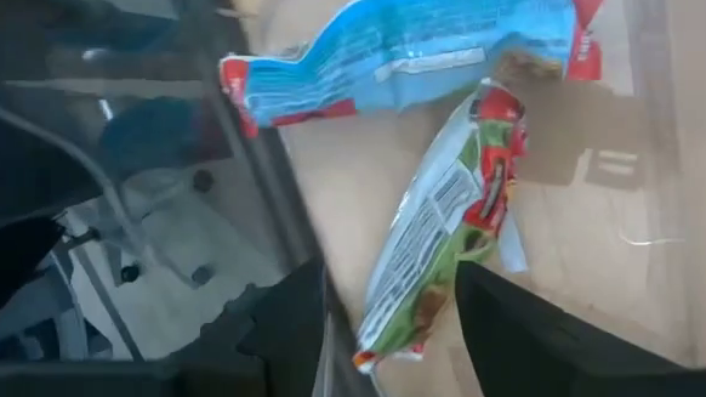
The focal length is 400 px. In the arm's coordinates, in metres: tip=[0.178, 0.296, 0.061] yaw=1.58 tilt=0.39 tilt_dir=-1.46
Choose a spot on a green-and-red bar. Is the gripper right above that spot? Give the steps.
Green-and-red bar: at (447, 230)
Where the gripper would land: (416, 237)
Error right in the picture ≈ 0.010 m
Error up in the picture ≈ 0.004 m
Picture right, in the arm's axes = (cos(yaw), sin(yaw)) = (cos(1.58), sin(1.58)) = (-0.009, 1.000)
Picture up, in the arm's axes = (-sin(yaw), cos(yaw)) = (-1.000, -0.009)
Move = error right × picture right + error up × picture up = 0.010 × (-0.009, 1.000) + 0.004 × (-1.000, -0.009) = (-0.004, 0.010) m
New position = tip + move = (0.178, 0.296) + (-0.004, 0.010) = (0.174, 0.306) m
Distance to move = √((-0.004)² + 0.010²) = 0.011 m
Lined up (within 0.02 m)? 0.011 < 0.02, so yes
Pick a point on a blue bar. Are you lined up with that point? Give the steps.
Blue bar: at (410, 47)
Where the gripper would land: (416, 237)
Error right in the picture ≈ -0.007 m
Error up in the picture ≈ 0.058 m
Picture right, in the arm's axes = (cos(yaw), sin(yaw)) = (cos(1.58), sin(1.58)) = (-0.009, 1.000)
Picture up, in the arm's axes = (-sin(yaw), cos(yaw)) = (-1.000, -0.009)
Move = error right × picture right + error up × picture up = -0.007 × (-0.009, 1.000) + 0.058 × (-1.000, -0.009) = (-0.058, -0.008) m
New position = tip + move = (0.178, 0.296) + (-0.058, -0.008) = (0.120, 0.288) m
Distance to move = √((-0.058)² + (-0.008)²) = 0.059 m
Lined up (within 0.02 m)? 0.059 ≥ 0.02, so no
